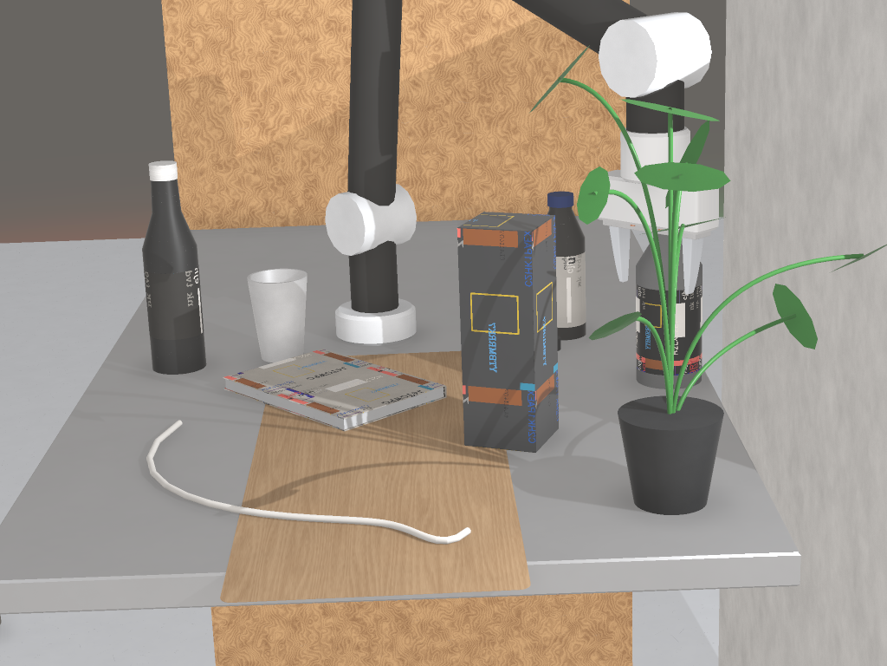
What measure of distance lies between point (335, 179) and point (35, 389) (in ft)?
7.121

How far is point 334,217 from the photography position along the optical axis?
6.279ft

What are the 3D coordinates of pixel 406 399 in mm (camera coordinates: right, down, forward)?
(-37, 67, 1699)

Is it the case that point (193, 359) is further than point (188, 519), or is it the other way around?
point (193, 359)

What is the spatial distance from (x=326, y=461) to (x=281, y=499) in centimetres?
9.8

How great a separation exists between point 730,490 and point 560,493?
0.490 feet

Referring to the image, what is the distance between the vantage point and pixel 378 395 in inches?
67.17

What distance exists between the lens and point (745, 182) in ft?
7.814

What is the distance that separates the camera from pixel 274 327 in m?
1.858

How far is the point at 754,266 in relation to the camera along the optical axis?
2.331 m

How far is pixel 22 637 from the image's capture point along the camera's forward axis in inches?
119.67

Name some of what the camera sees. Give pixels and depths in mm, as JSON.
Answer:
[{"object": "bottle", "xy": [568, 267], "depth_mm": 1897}]

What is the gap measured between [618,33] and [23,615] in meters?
2.019

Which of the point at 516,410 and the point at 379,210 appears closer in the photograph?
the point at 516,410

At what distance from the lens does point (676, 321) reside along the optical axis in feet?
5.630

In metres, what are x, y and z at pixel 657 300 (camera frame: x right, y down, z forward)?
(0.220, -0.033, 1.714)

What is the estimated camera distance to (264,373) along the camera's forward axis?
1794 mm

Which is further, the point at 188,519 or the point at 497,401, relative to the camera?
the point at 497,401
